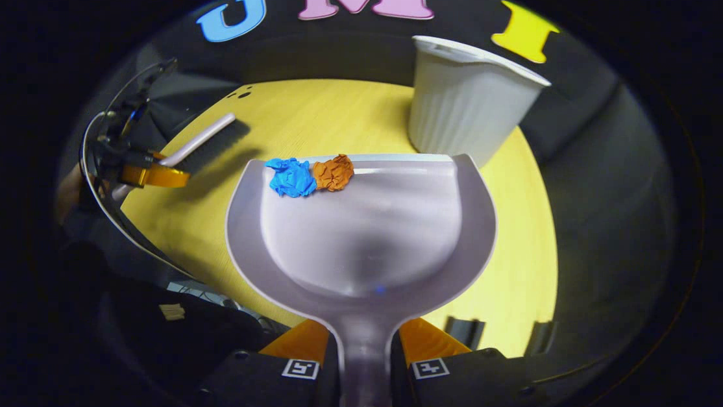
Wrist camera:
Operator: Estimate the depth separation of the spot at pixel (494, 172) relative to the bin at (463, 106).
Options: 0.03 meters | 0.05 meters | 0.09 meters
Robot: 0.09 meters
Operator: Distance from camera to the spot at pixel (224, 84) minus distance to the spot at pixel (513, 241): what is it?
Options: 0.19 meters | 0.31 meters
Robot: 0.31 meters
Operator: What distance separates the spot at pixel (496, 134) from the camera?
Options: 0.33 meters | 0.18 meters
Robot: 0.18 meters
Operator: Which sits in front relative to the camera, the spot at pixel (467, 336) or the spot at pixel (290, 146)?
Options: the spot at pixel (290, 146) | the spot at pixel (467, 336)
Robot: the spot at pixel (467, 336)
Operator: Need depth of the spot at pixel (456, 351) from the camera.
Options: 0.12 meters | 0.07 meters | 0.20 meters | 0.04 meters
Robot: 0.07 meters
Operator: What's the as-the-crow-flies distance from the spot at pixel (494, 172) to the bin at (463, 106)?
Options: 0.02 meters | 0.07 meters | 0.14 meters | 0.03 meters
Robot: 0.14 meters
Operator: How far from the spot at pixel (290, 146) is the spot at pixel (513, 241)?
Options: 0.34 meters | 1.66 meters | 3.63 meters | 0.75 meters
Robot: 0.34 meters
